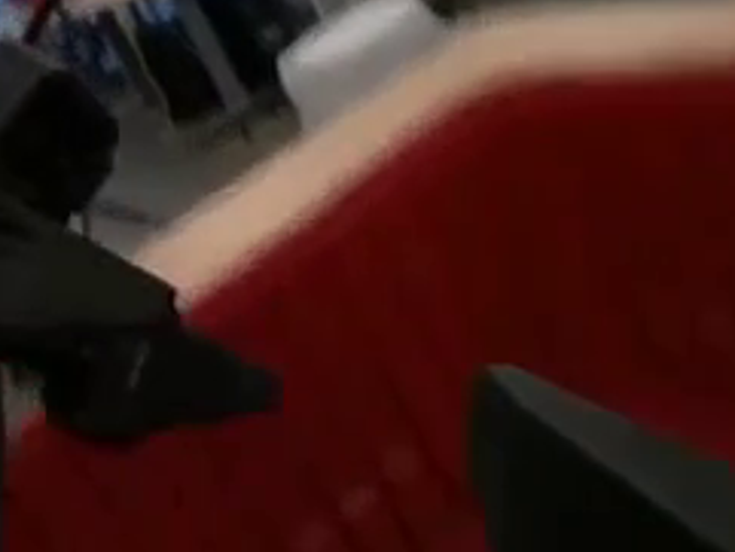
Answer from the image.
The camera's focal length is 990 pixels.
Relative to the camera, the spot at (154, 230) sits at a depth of 378 cm.
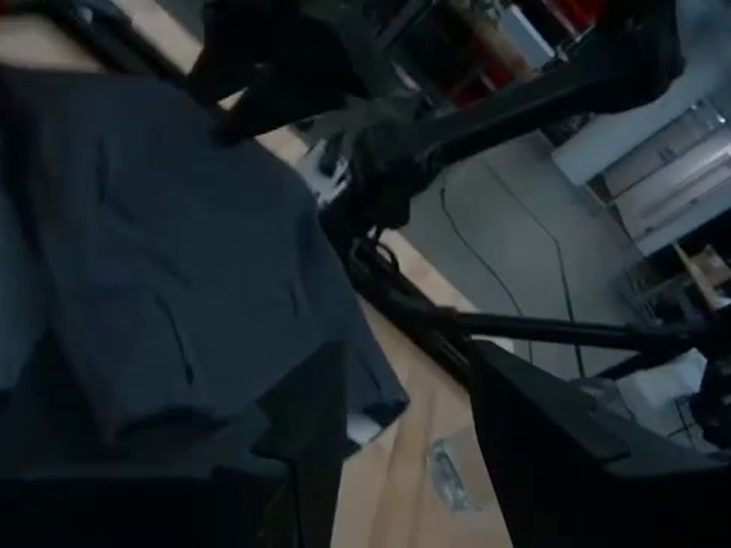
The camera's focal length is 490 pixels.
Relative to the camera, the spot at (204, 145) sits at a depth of 30 cm.
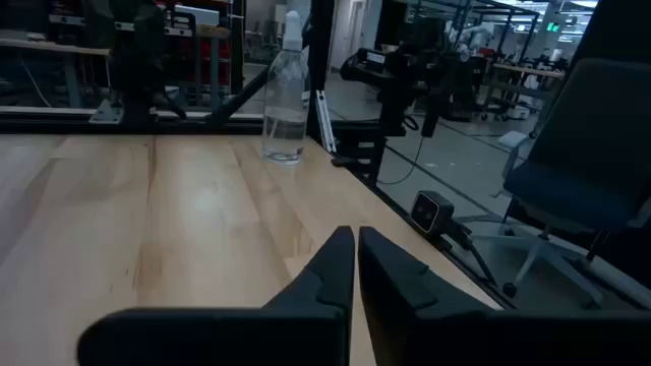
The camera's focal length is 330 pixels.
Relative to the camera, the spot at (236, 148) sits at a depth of 64 cm.
